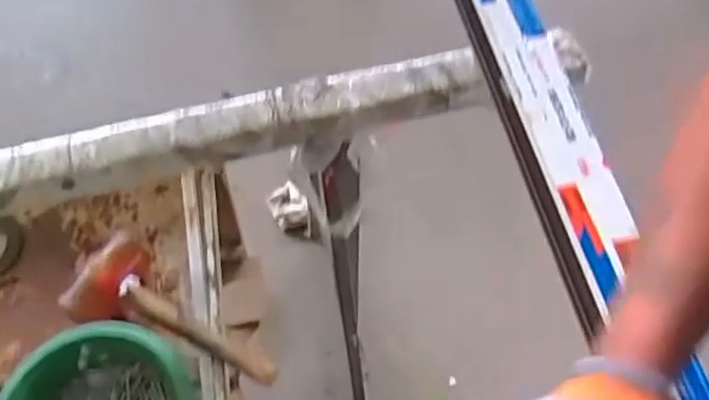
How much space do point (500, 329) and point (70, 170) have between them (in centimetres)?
81.1

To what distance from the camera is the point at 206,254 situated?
864 mm

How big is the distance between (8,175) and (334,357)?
84.8 centimetres

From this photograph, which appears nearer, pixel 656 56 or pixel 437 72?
pixel 437 72

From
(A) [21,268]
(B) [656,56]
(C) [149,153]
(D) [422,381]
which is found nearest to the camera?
(C) [149,153]

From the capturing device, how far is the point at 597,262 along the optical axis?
1.793 feet

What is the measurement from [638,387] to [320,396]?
1.083 meters

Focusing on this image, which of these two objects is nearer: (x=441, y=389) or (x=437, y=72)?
(x=437, y=72)

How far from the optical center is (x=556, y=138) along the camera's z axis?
0.613 meters

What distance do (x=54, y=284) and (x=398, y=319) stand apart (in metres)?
0.629

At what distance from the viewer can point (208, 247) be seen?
2.813ft

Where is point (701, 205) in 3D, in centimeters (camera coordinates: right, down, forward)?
(20.3, 0.4, 40.0)

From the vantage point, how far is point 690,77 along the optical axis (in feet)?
6.284

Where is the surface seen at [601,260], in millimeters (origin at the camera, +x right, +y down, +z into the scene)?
(200, 50, 546)

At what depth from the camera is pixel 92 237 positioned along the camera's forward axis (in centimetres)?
93.8

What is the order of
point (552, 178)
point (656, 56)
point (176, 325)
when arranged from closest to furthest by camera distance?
point (552, 178) → point (176, 325) → point (656, 56)

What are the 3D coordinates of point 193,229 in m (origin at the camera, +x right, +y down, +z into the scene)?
(-0.221, 0.040, 0.880)

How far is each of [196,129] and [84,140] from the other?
0.395 feet

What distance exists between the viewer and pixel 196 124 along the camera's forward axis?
0.706 meters

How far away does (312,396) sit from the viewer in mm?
1375

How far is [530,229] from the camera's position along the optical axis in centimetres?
109.7

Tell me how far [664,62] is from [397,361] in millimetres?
1253
